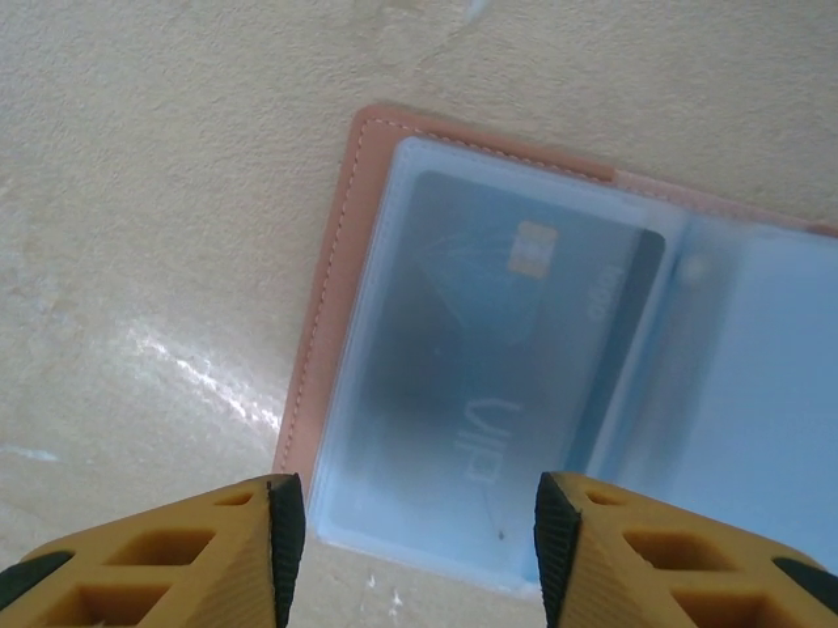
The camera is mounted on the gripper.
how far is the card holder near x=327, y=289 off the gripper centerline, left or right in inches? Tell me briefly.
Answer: Looks like 0.9in left.
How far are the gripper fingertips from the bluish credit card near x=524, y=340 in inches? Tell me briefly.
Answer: 1.6in.
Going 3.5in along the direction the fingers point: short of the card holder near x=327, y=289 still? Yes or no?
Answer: No
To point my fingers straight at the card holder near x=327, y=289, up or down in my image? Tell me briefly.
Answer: The gripper should go up.
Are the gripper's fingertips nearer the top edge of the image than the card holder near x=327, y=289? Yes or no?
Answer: No.
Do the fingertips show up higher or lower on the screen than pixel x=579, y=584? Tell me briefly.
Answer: The fingertips are higher in the photo.
